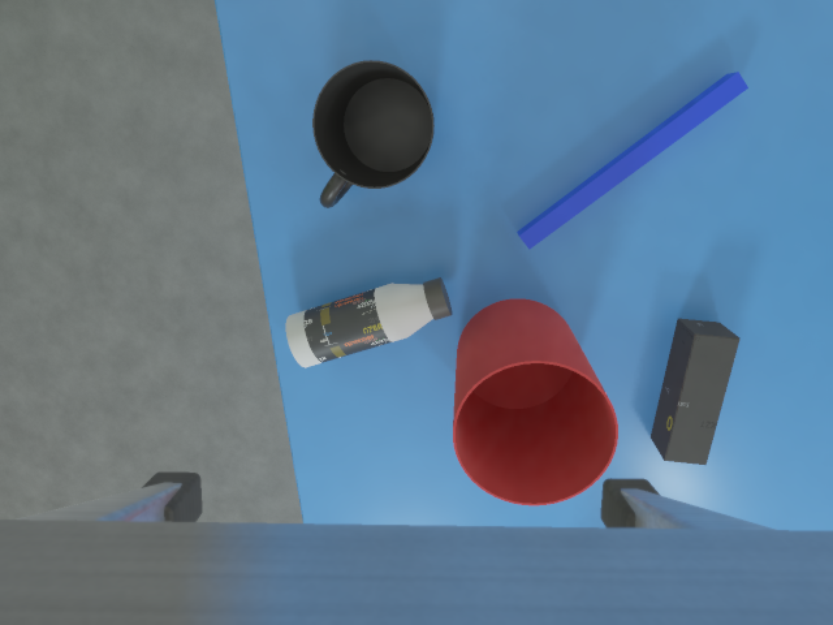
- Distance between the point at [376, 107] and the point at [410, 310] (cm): 14.7cm
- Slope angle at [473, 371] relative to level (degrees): 90°
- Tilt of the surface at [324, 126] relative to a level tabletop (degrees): 87°
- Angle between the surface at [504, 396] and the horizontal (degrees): 0°
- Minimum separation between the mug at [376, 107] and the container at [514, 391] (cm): 11.8cm
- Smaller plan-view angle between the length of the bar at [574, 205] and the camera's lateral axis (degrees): 39°
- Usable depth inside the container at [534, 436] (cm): 12.4cm
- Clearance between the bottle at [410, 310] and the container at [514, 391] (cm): 1.8cm
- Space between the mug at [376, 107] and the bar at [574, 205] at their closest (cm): 8.8cm
